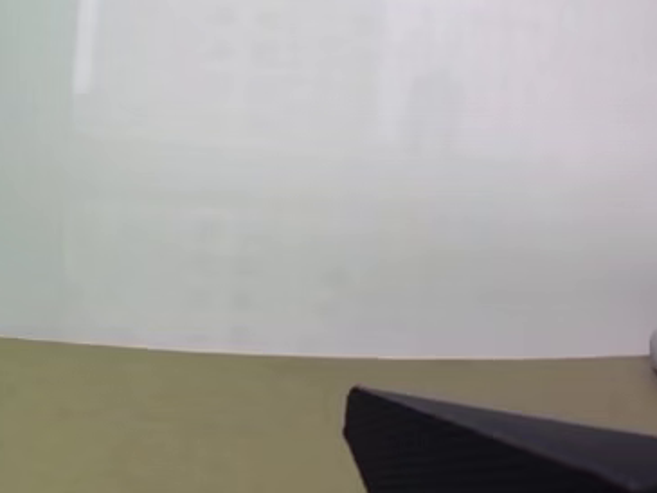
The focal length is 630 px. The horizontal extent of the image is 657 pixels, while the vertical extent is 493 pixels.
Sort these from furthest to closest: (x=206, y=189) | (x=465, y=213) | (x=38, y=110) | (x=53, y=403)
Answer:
(x=465, y=213) > (x=206, y=189) > (x=38, y=110) > (x=53, y=403)

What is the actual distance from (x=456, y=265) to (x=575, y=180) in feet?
0.62

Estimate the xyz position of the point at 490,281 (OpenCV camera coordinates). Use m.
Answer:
(0.182, 0.038, 0.677)

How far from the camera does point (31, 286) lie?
20.68 inches

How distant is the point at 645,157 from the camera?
0.73 m

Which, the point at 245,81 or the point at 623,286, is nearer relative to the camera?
the point at 245,81

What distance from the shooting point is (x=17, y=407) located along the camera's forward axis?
0.40 meters

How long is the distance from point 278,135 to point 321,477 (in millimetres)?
320

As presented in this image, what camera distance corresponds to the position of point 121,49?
51.8cm

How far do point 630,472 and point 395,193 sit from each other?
1.888 ft

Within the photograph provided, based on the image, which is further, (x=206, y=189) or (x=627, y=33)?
(x=627, y=33)

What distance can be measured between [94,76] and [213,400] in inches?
11.90

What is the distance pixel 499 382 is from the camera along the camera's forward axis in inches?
24.00

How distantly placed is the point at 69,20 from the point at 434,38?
1.179ft

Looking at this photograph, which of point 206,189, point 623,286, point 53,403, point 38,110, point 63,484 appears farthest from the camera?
point 623,286

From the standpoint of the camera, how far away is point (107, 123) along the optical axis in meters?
0.53

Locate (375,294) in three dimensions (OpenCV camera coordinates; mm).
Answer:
(48, 48, 634)

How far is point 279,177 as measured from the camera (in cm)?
58.4

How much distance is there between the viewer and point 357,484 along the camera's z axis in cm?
38.4

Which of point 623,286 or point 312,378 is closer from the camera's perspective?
point 312,378

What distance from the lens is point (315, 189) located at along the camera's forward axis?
59.7cm

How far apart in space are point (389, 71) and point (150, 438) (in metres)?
0.41

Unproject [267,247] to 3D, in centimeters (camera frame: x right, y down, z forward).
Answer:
(-5.8, 0.1, 59.1)
